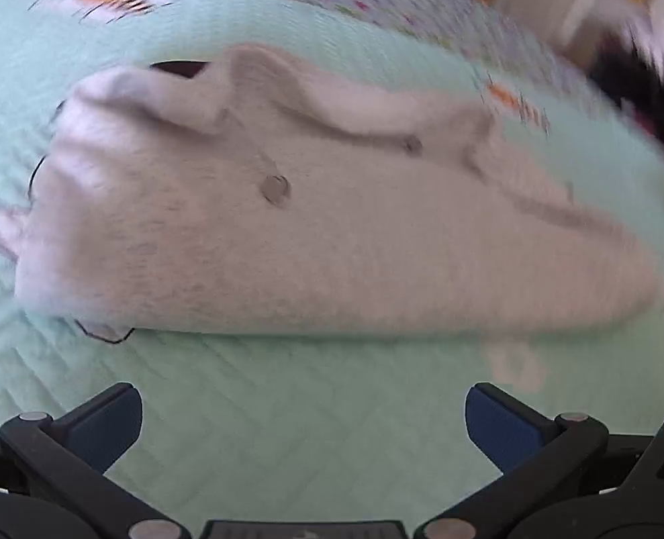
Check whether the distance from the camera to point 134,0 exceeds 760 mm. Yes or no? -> no
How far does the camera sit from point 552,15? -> approx. 2458 mm
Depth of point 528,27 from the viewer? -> approx. 2686 mm
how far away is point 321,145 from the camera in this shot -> approx. 345 mm
